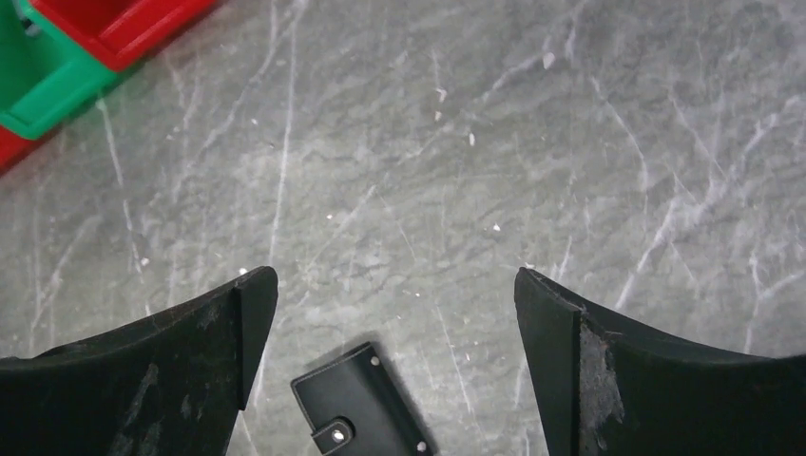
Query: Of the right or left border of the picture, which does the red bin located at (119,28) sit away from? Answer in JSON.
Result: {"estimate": "right"}
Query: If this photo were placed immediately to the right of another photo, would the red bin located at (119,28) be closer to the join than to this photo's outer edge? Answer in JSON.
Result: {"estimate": "yes"}
